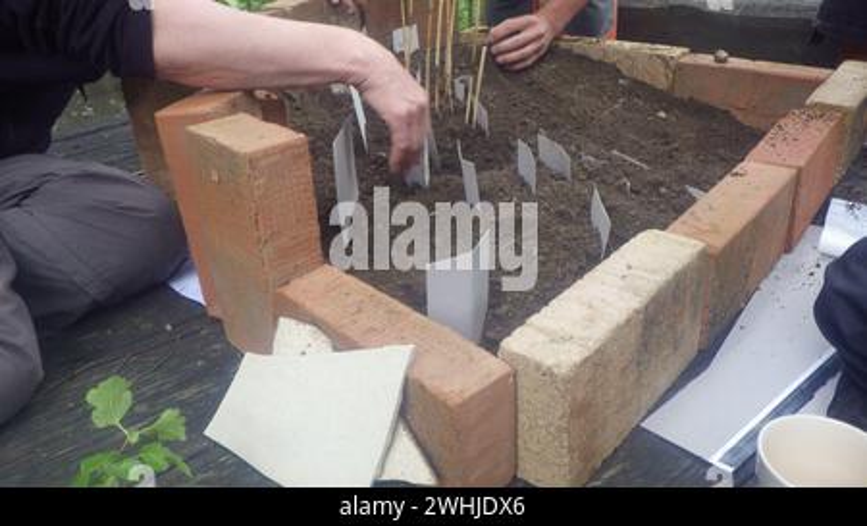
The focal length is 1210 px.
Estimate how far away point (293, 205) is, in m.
0.856
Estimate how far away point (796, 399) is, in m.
0.861
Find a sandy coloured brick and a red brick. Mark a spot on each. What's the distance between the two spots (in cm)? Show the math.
Sandy coloured brick: pixel (605, 355), depth ≈ 77.4 cm
Red brick: pixel (436, 374), depth ≈ 77.0 cm
Difference across the image ≈ 10.9 cm
Depth difference = 77.4 - 77.0 = 0.4 cm
Straight-line distance = √(difference across the image² + depth difference²) = √(10.9² + 0.4²) = 10.9 cm
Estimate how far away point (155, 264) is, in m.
1.000
